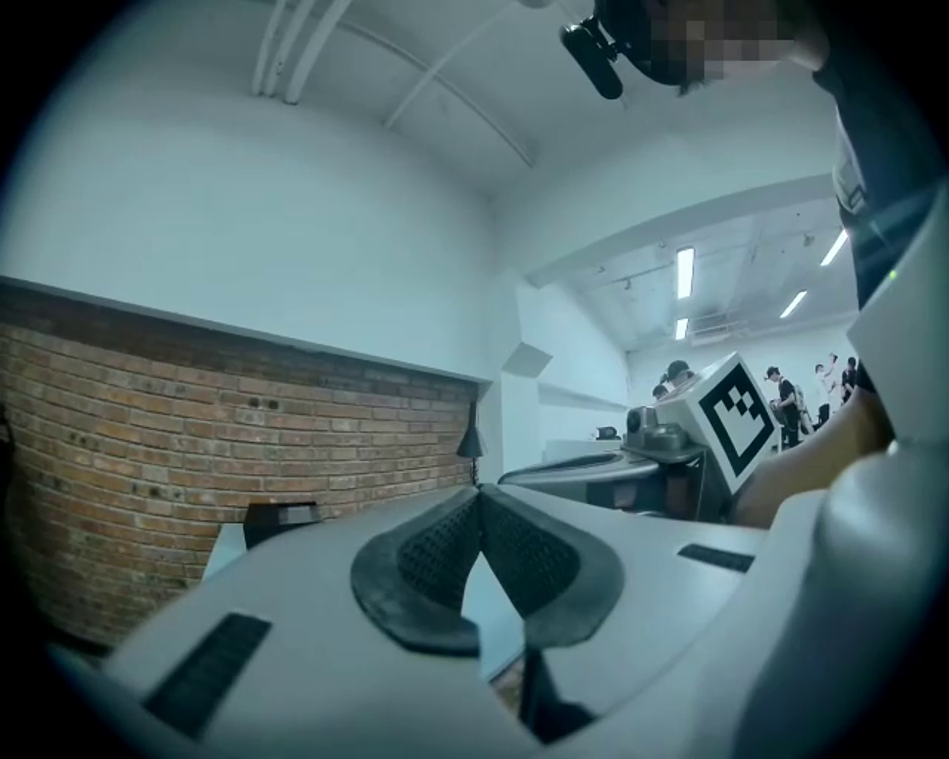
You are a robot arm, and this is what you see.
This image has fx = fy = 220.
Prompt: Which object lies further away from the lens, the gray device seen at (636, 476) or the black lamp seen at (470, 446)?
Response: the black lamp

